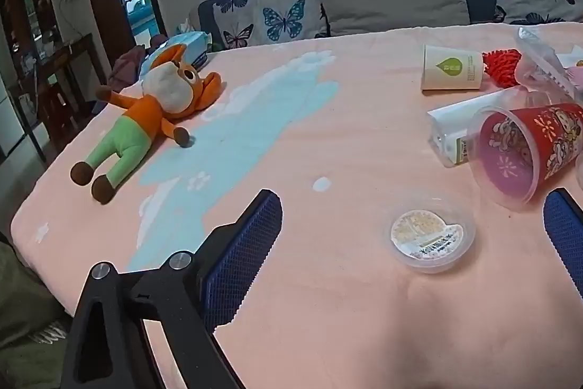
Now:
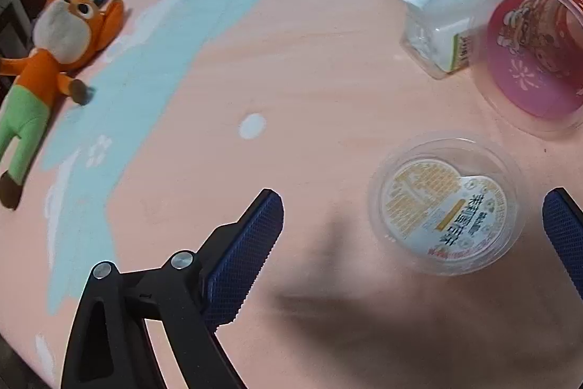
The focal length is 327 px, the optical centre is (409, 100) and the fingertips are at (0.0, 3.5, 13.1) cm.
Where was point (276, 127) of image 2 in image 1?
[337, 186]
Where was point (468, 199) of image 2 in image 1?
[444, 235]
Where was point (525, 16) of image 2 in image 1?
[512, 125]
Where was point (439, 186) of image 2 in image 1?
[429, 227]
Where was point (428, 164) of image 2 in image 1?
[424, 213]
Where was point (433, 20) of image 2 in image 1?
[445, 128]
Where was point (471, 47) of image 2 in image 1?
[469, 147]
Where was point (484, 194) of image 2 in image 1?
[454, 233]
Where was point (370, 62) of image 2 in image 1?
[405, 153]
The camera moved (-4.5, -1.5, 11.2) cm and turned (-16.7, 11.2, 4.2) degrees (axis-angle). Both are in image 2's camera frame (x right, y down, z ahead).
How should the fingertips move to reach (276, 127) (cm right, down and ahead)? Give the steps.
Same point in image 1: (337, 186)
Lens distortion: too large to triangulate
Depth ≈ 20.3 cm
Right of the camera ≈ -8.8 cm
Down from the camera ≈ 1.8 cm
Offset = (right, down, depth) - fingertips = (-8.8, 1.8, 20.3) - (0.0, 3.5, 13.1) = (-8.8, -1.7, 7.2) cm
Between the fingers? no
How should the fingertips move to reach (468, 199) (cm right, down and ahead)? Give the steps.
Same point in image 1: (444, 235)
Lens distortion: small
Corrected for the turn = (444, 235) rotated by (16.7, -11.2, -4.2) degrees = (385, 132)
Parallax in x = 385 - 468 = -83 px
Pixels from centre = 385 - 409 = -24 px
Depth = (focal length · move right - pixels from centre · move ahead) / parallax = (327 · (-4.5) - (-24) · 11.2) / (-83) = (-1471.5 - (-268.8)) / (-83) = -1202.7 / (-83) = 14.5 cm
Right of the camera ≈ 2.7 cm
Down from the camera ≈ 4.6 cm
Offset = (right, down, depth) - fingertips = (2.7, 4.6, 14.5) - (0.0, 3.5, 13.1) = (2.7, 1.1, 1.4) cm
Between the fingers? maybe
